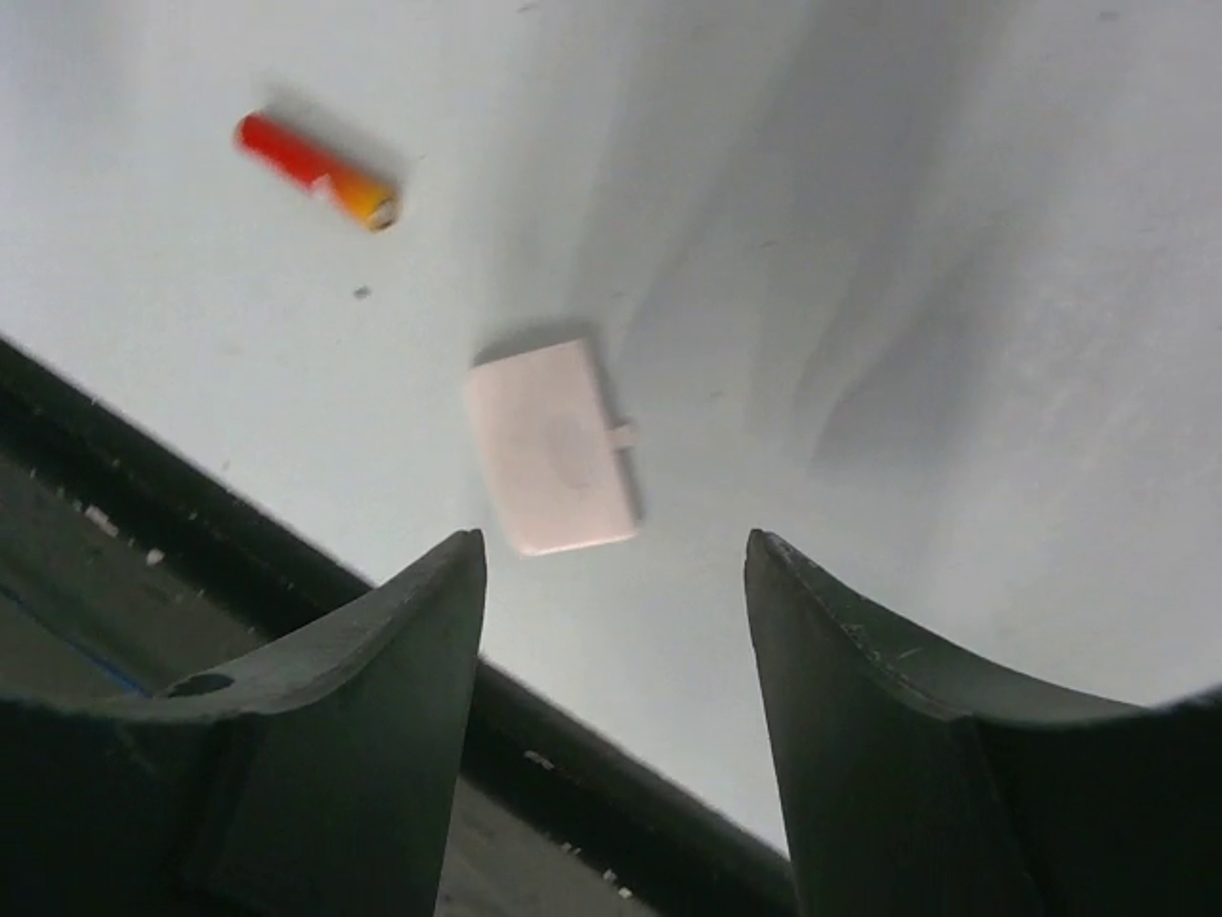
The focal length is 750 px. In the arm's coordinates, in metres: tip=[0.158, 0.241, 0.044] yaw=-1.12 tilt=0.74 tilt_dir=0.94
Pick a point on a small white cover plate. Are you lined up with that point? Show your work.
Small white cover plate: pixel (550, 446)
Spot straight below the gripper: (663, 505)
Gap right in the picture: about -0.029 m
Gap up in the picture: about 0.012 m
Picture right, in the arm's axes = (cos(yaw), sin(yaw)) = (cos(-1.12), sin(-1.12)) = (0.436, -0.900)
Picture up, in the arm's axes = (-sin(yaw), cos(yaw)) = (0.900, 0.436)
Move = gap right * picture right + gap up * picture up = -0.029 * (0.436, -0.900) + 0.012 * (0.900, 0.436) = (-0.002, 0.031) m
Target = tip + move = (0.158, 0.241) + (-0.002, 0.031) = (0.156, 0.272) m
Distance to move = sqrt((-0.002)^2 + 0.031^2) = 0.031 m
Lined up (within 0.02 m)? 0.031 >= 0.02, so no
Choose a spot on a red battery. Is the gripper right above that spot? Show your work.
Red battery: pixel (316, 170)
Spot straight below the gripper: (663, 505)
Gap right in the picture: about -0.082 m
Gap up in the picture: about 0.078 m
Picture right, in the arm's axes = (cos(yaw), sin(yaw)) = (cos(-1.12), sin(-1.12)) = (0.436, -0.900)
Picture up, in the arm's axes = (-sin(yaw), cos(yaw)) = (0.900, 0.436)
Move = gap right * picture right + gap up * picture up = -0.082 * (0.436, -0.900) + 0.078 * (0.900, 0.436) = (0.034, 0.108) m
Target = tip + move = (0.158, 0.241) + (0.034, 0.108) = (0.192, 0.349) m
Distance to move = sqrt(0.034^2 + 0.108^2) = 0.113 m
Lined up (within 0.02 m)? 0.113 >= 0.02, so no
